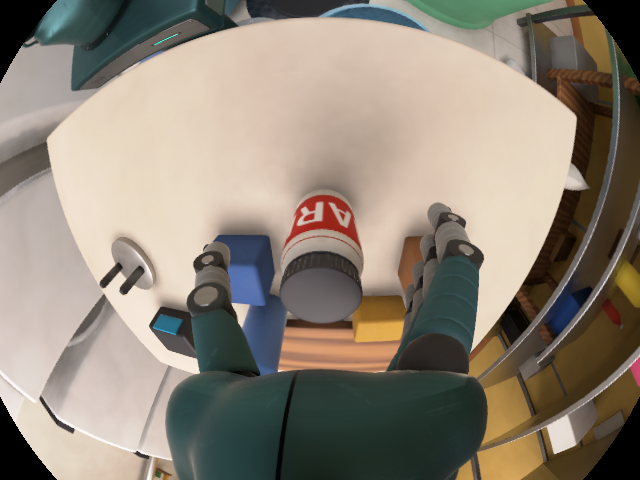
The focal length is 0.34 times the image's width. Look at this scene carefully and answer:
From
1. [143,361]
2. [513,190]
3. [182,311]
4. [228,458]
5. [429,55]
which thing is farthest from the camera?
[143,361]

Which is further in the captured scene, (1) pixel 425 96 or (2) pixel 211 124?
(2) pixel 211 124

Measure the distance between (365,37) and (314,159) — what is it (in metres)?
0.13

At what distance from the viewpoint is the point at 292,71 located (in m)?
0.15

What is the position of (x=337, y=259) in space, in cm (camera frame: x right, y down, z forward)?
(1.0, 1.1, 12.3)

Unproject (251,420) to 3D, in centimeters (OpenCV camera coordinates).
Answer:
(-1.1, 2.8, 2.4)

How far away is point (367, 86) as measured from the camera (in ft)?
0.52

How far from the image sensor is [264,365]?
20.4 cm

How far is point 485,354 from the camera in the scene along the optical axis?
5.741 ft

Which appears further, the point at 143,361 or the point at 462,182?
the point at 143,361

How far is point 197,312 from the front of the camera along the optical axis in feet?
0.28

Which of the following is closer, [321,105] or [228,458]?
[228,458]

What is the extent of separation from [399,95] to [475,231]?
0.633 ft

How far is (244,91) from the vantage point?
6.34 inches

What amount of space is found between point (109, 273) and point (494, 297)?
0.70 m

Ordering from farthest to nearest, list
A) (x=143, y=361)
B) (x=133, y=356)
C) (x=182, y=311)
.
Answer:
(x=143, y=361) > (x=133, y=356) > (x=182, y=311)

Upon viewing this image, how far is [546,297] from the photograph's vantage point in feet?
3.48

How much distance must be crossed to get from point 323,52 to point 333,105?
0.179 ft

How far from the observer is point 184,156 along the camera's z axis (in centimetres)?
19.4

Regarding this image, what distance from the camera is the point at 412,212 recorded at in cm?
22.2

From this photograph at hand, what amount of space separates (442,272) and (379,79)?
0.593ft

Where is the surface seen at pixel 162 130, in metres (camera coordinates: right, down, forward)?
(-0.179, -0.125, 0.176)

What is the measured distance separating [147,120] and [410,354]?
12.06 inches
